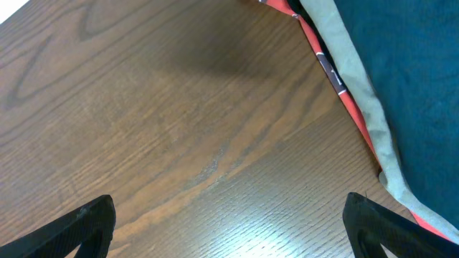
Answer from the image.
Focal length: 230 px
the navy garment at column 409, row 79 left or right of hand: right
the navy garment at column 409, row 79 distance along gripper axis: 4.8 inches
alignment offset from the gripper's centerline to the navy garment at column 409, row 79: 5.9 inches to the right, 1.1 inches up
